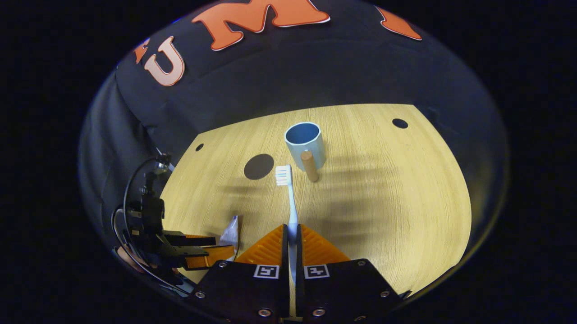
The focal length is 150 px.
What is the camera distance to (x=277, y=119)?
0.544 m

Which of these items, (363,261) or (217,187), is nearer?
(363,261)

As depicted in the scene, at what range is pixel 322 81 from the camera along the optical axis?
15.00 inches

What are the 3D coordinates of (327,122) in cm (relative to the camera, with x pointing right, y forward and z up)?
(12.2, 44.4, 16.1)

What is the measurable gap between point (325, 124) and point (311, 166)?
23.5 cm

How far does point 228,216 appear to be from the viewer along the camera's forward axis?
1.092 ft

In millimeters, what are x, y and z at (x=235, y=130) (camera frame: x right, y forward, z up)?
(-239, 591, 177)

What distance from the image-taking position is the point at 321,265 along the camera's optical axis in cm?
6.5

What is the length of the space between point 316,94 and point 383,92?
0.247 m

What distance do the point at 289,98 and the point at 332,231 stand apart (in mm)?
488

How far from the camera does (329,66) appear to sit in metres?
0.320

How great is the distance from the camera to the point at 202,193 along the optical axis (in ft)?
1.363

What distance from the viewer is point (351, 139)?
1.225ft

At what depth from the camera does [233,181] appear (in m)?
0.407

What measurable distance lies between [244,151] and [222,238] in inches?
12.83

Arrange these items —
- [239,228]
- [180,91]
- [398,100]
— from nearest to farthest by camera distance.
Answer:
[239,228], [398,100], [180,91]

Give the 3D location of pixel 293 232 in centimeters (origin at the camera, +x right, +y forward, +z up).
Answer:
(0.4, 13.1, -7.7)

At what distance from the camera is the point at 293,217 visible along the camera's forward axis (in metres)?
0.144

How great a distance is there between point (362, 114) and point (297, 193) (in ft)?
1.207

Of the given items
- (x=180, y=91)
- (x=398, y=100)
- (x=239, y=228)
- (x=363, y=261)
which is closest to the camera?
(x=363, y=261)

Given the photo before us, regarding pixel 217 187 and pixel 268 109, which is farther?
pixel 268 109

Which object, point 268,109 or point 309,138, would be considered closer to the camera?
point 309,138

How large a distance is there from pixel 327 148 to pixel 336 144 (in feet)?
0.093
